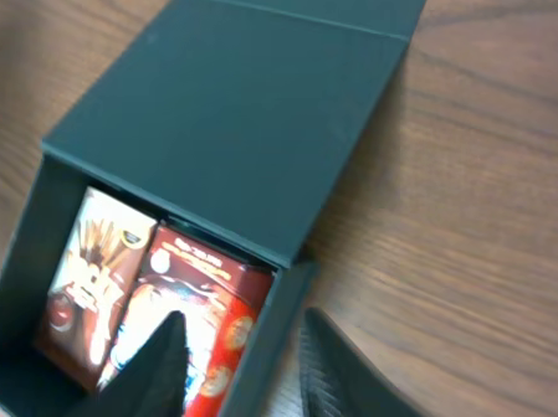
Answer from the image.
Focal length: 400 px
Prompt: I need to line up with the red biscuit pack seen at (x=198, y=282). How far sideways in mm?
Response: Left by 23 mm

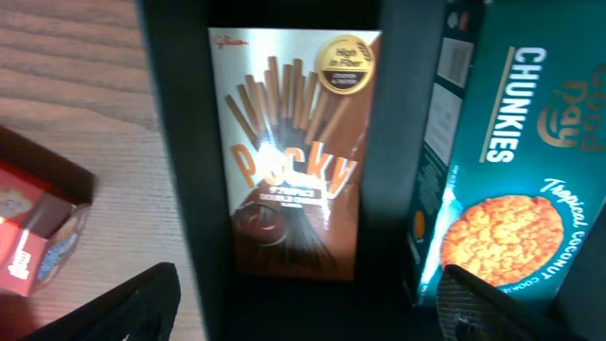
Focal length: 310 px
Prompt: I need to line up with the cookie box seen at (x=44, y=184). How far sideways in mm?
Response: Left by 170 mm

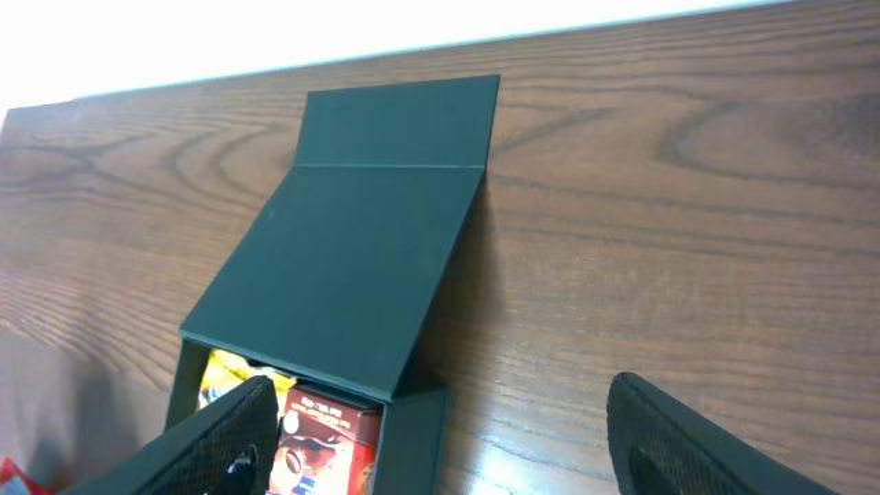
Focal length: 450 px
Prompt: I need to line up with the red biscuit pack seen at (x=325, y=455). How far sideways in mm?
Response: Left by 67 mm

